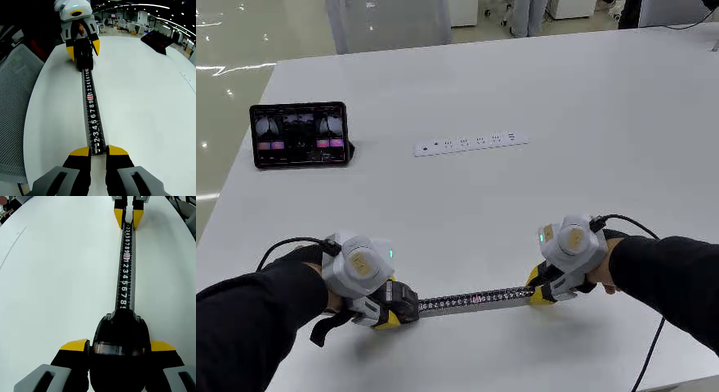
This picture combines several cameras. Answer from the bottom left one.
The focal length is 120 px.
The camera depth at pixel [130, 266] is 18.6 centimetres.
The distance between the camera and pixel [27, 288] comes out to 22.4 centimetres.
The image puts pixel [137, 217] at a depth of 19.8 centimetres.
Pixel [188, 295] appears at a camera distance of 15.2 centimetres.
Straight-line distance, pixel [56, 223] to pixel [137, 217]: 25.6 centimetres.
